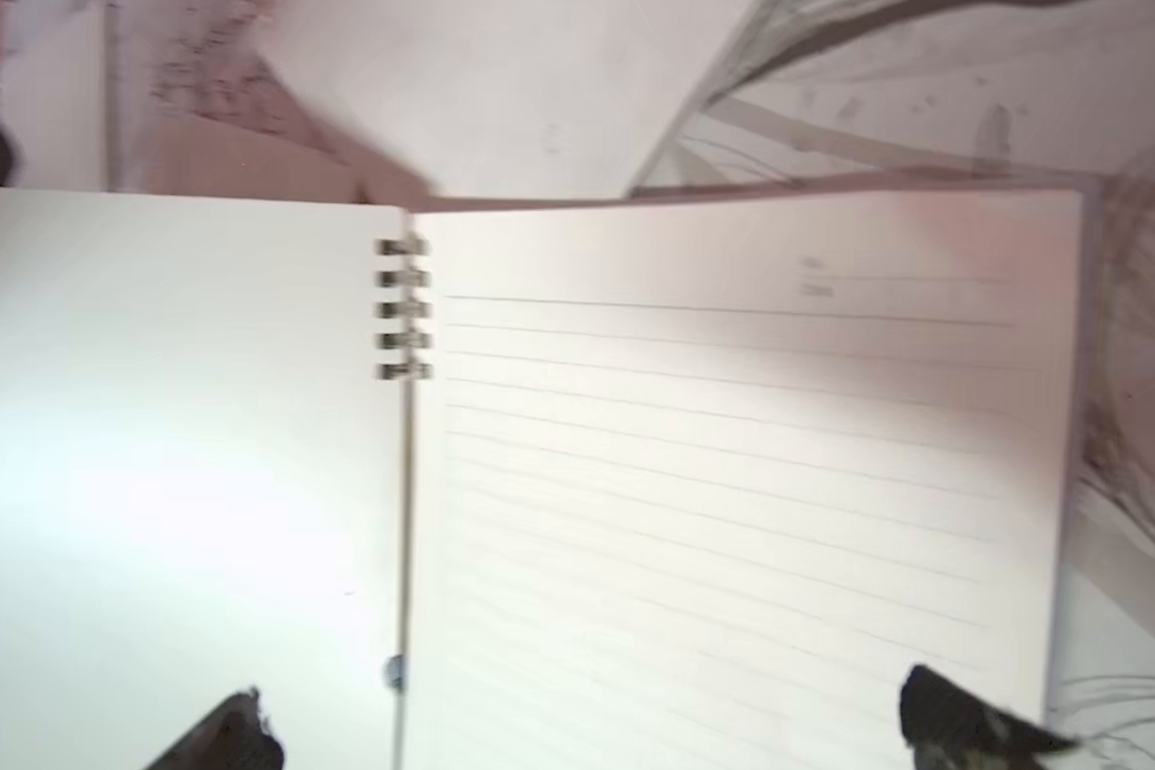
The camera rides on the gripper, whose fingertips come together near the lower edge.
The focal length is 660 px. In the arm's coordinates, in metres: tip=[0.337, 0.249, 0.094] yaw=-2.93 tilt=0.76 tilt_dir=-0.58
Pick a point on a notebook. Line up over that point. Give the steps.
Notebook: pixel (573, 492)
Going straight down, the gripper lands at: (777, 590)
Error right in the image ≈ -0.061 m
Error up in the image ≈ 0.017 m
Image right, in the arm's axes = (cos(yaw), sin(yaw)) = (cos(-2.93), sin(-2.93)) = (-0.978, -0.210)
Image up, in the arm's axes = (-sin(yaw), cos(yaw)) = (0.210, -0.978)
Move = error right × image right + error up × image up = -0.061 × (-0.978, -0.210) + 0.017 × (0.210, -0.978) = (0.063, -0.004) m
Target = tip + move = (0.337, 0.249) + (0.063, -0.004) = (0.400, 0.245) m
Length of the move = √(0.063² + (-0.004)²) = 0.063 m
Already lined up (within 0.02 m)? 0.063 ≥ 0.02, so no
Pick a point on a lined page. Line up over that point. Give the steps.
Lined page: pixel (743, 406)
Going straight down, the gripper lands at: (777, 590)
Error right in the image ≈ -0.007 m
Error up in the image ≈ 0.042 m
Image right, in the arm's axes = (cos(yaw), sin(yaw)) = (cos(-2.93), sin(-2.93)) = (-0.978, -0.210)
Image up, in the arm's axes = (-sin(yaw), cos(yaw)) = (0.210, -0.978)
Move = error right × image right + error up × image up = -0.007 × (-0.978, -0.210) + 0.042 × (0.210, -0.978) = (0.016, -0.040) m
Target = tip + move = (0.337, 0.249) + (0.016, -0.040) = (0.353, 0.209) m
Length of the move = √(0.016² + (-0.040)²) = 0.043 m
Already lined up (within 0.02 m)? 0.043 ≥ 0.02, so no
